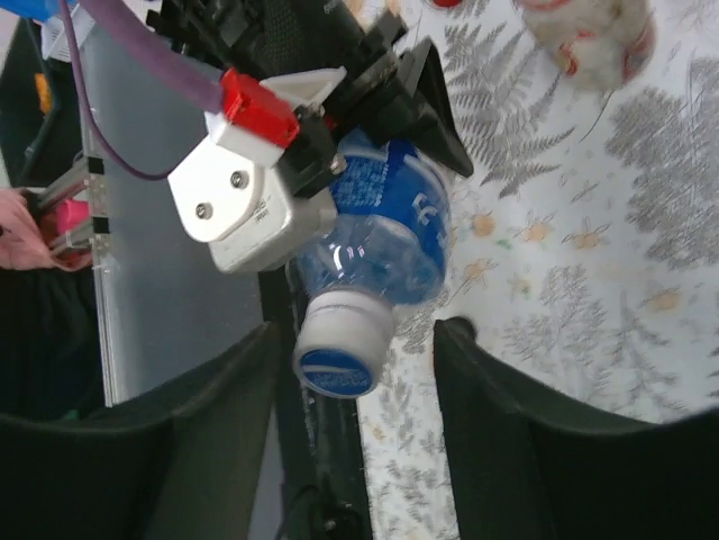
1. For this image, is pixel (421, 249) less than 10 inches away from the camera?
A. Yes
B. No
A
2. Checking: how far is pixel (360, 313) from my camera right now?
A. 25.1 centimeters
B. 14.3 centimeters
B
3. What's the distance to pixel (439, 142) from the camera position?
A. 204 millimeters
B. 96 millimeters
A
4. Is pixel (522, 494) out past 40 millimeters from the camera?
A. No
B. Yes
B
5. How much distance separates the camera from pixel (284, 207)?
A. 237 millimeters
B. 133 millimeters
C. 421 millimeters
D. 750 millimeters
B
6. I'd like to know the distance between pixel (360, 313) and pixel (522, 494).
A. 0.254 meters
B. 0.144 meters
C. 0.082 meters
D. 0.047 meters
C
